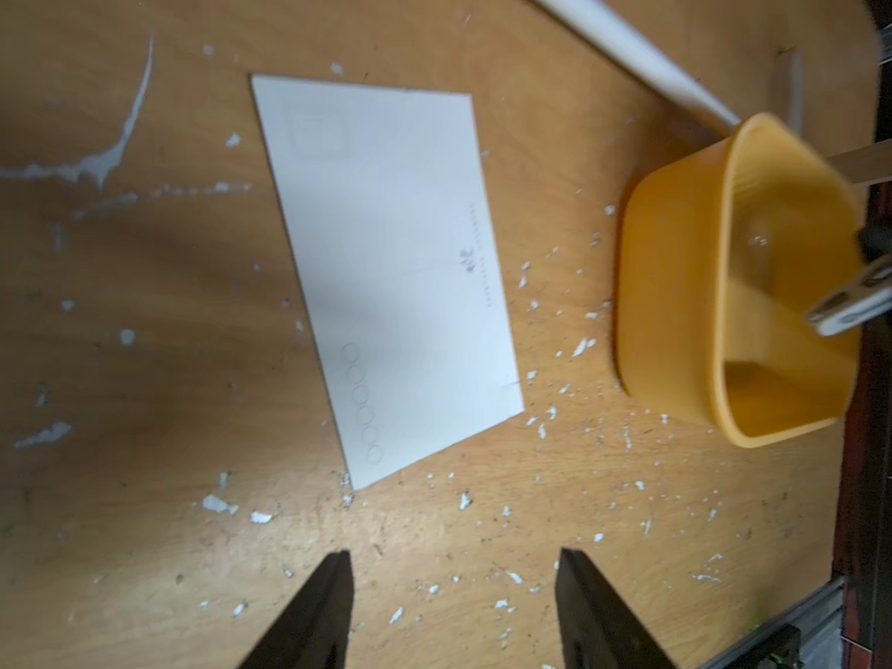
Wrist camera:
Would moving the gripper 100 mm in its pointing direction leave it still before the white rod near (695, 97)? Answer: Yes
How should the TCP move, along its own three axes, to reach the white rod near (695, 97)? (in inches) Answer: 6.0 to the right, 4.3 up, 8.7 forward
